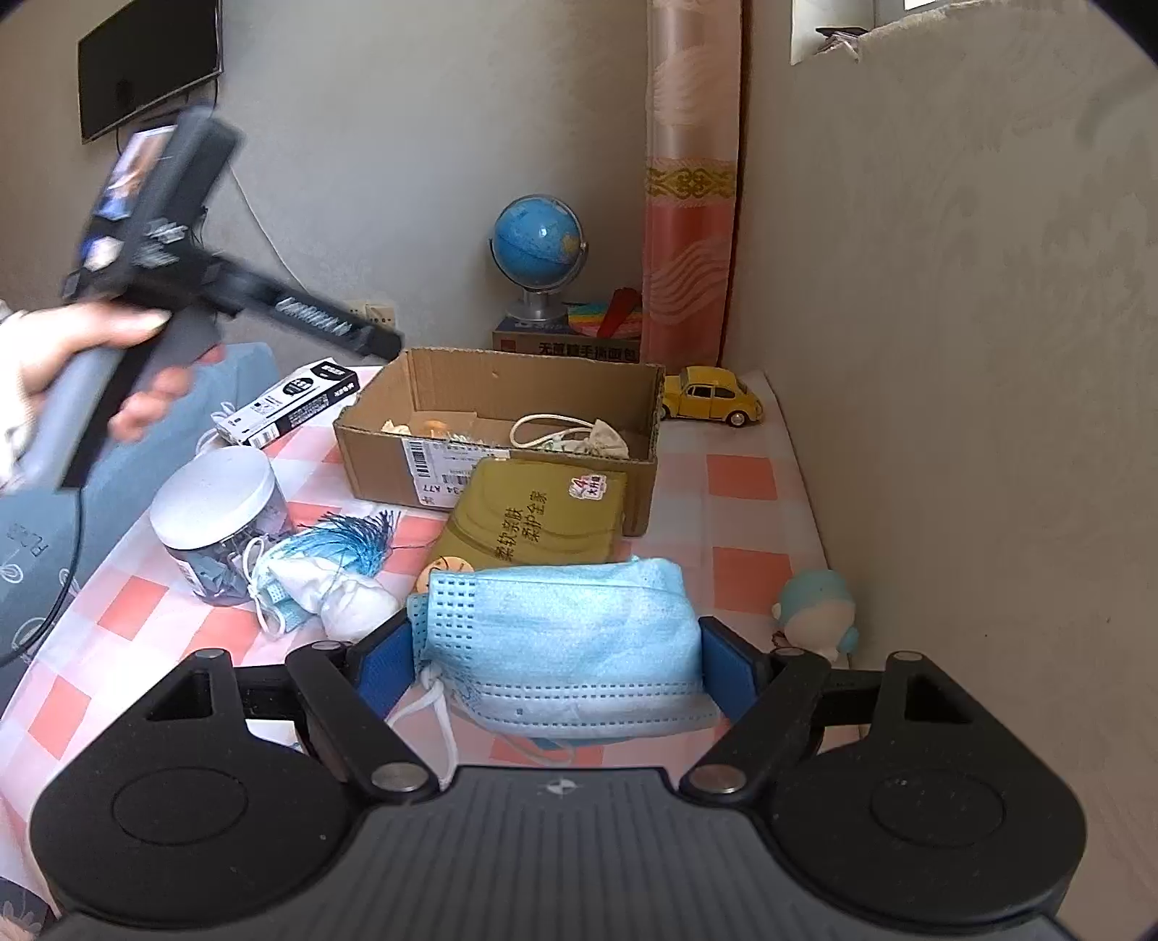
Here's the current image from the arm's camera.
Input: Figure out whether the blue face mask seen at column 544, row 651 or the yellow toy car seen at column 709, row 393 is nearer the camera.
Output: blue face mask
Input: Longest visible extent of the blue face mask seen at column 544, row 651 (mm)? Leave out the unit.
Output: 68
